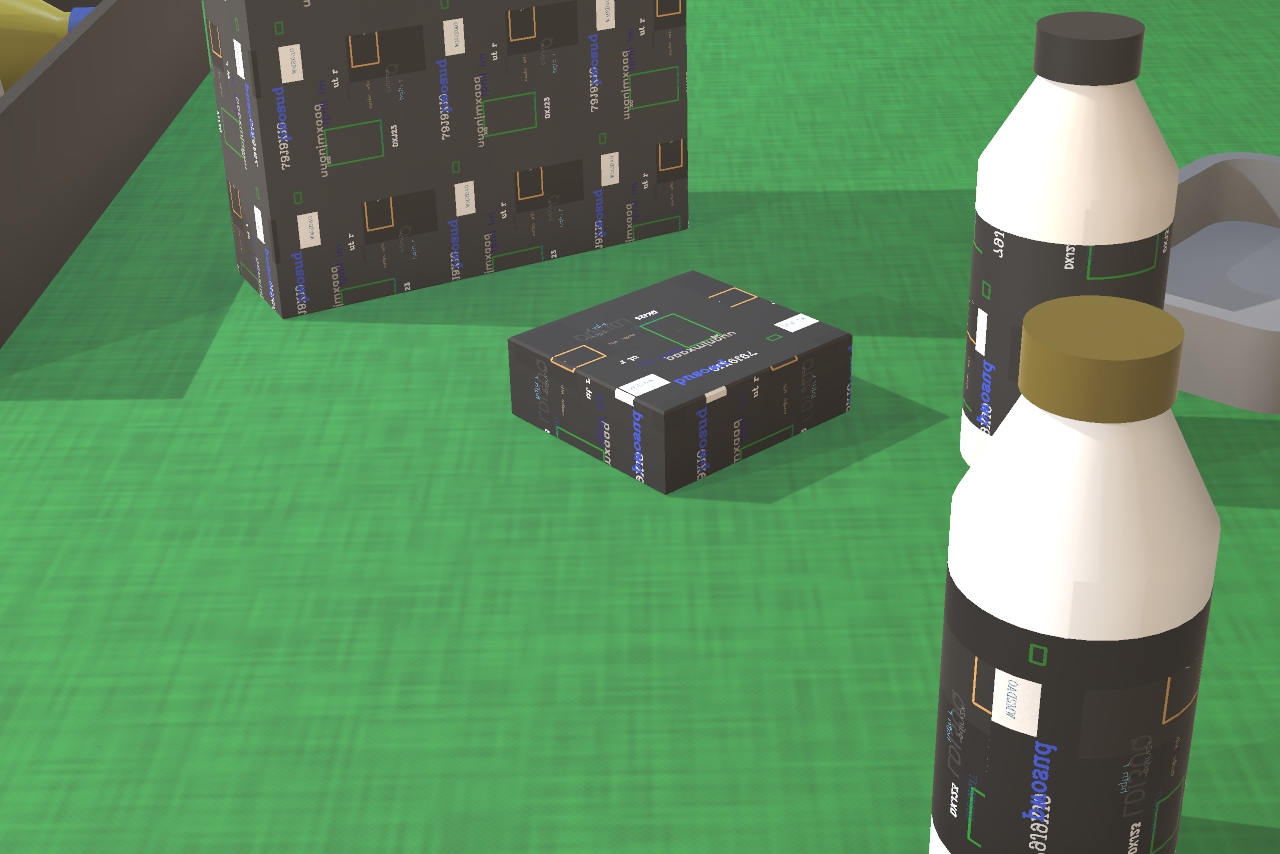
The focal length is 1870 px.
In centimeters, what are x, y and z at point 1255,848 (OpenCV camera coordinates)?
(13.9, 9.5, 42.2)

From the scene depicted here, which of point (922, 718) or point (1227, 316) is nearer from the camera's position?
point (922, 718)

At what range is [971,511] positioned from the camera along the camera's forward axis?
1.206 feet

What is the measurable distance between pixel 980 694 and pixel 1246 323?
10.88 inches

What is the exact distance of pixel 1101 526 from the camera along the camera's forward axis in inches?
13.81

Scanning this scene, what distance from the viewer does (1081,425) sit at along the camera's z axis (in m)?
0.352

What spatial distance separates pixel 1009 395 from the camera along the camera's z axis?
55.9cm

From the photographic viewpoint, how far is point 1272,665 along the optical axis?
1.593 feet

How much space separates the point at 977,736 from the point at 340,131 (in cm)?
38.5

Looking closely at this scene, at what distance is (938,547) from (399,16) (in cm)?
28.2

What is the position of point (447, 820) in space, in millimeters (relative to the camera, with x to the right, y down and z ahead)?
(-45, 92, 437)

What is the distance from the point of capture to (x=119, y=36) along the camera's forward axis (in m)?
0.827

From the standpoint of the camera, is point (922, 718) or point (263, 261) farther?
point (263, 261)

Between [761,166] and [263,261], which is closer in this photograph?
[263,261]

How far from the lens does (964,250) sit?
74.3cm

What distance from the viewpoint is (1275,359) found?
0.603 metres

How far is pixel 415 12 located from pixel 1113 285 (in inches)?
10.95
